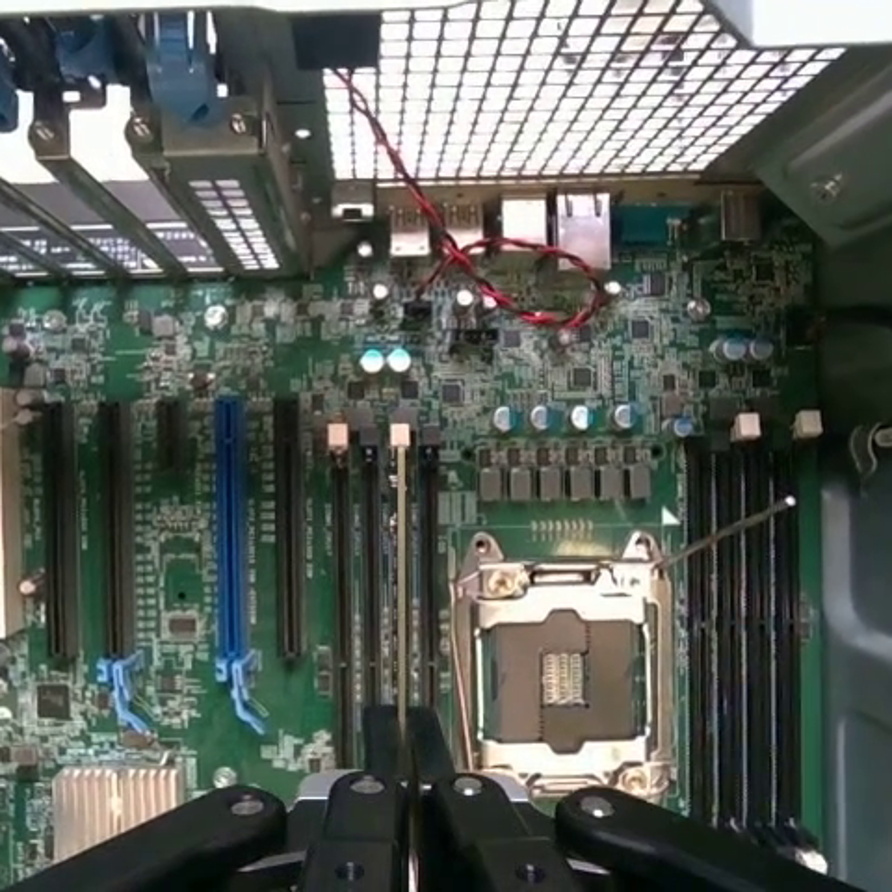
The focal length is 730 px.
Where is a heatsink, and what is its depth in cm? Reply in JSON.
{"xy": [116, 807], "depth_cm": 25.8}
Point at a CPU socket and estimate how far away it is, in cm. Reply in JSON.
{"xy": [562, 671], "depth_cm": 25.7}
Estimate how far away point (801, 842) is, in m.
0.246
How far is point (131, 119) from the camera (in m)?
0.150
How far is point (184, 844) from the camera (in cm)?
8.2
